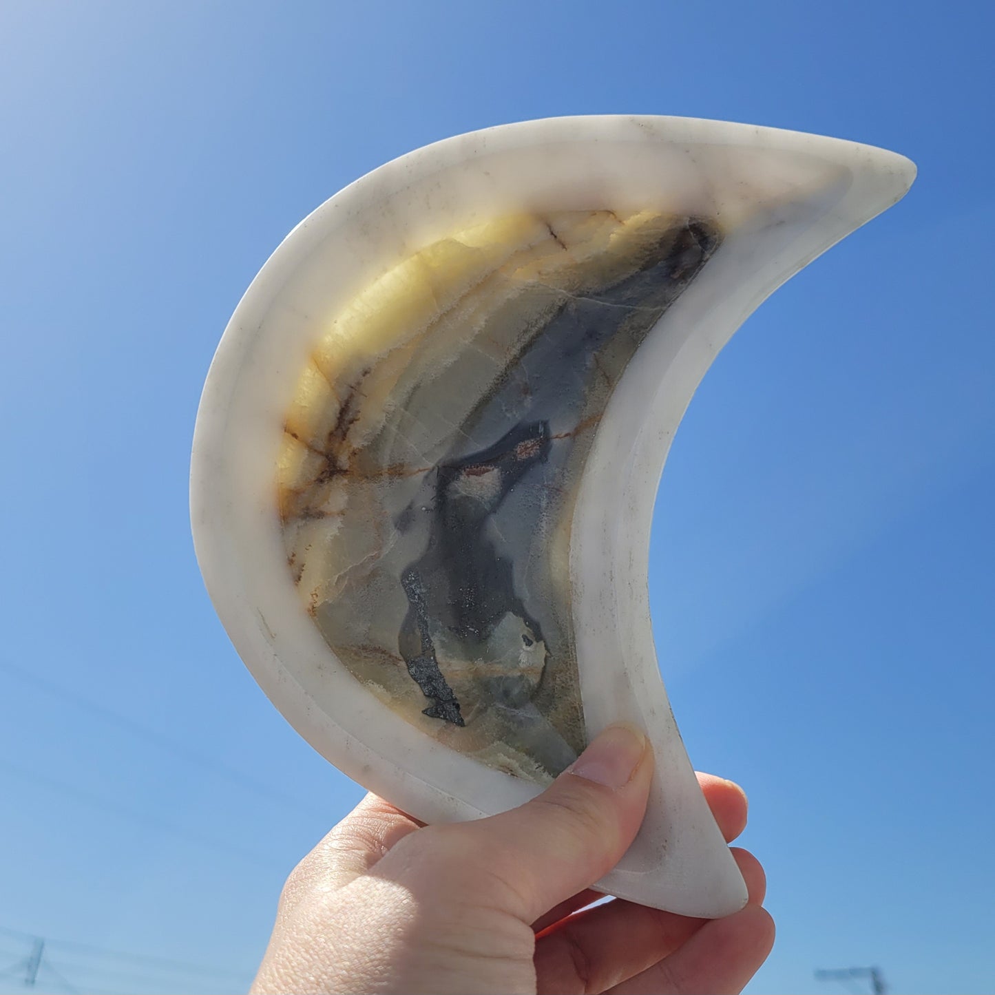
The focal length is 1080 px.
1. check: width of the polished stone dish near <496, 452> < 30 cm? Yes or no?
yes
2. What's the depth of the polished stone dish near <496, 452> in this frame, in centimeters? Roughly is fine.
24 cm
